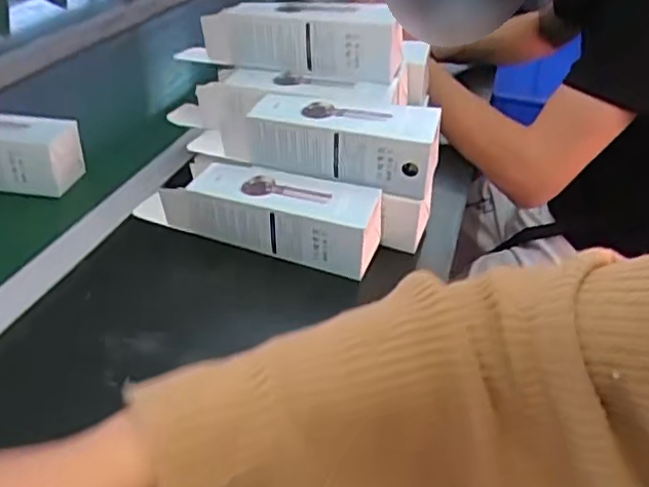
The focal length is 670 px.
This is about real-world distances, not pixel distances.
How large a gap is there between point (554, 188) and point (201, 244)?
420 mm

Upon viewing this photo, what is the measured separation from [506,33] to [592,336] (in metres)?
0.962

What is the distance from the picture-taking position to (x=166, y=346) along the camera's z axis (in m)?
0.491

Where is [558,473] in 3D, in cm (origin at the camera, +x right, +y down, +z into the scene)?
(11.9, 11.7, 34.1)

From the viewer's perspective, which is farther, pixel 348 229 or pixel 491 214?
pixel 491 214

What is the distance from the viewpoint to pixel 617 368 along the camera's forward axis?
0.295 m

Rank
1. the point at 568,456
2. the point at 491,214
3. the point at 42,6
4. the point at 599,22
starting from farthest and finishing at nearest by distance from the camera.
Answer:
the point at 42,6 > the point at 491,214 > the point at 599,22 > the point at 568,456

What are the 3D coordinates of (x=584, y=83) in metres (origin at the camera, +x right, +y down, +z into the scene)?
(0.296, -0.182, 0.759)

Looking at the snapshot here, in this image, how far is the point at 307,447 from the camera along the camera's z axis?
32.2 cm

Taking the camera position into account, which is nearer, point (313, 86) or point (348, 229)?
point (348, 229)

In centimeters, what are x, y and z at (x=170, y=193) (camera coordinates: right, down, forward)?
(-13.7, -4.4, 59.4)

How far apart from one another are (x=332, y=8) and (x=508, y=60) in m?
0.638

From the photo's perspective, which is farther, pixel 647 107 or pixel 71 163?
pixel 647 107

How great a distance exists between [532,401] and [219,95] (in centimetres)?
46.0

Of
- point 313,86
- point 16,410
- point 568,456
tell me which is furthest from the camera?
point 313,86

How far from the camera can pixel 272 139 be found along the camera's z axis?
582 mm

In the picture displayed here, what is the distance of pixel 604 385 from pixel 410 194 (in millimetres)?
308

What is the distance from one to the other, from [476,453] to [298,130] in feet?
1.065

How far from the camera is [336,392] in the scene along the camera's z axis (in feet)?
1.072

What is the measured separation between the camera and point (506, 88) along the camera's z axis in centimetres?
112.3

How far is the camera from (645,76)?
74.9 centimetres

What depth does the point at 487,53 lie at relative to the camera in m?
1.137

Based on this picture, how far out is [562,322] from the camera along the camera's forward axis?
0.317 meters
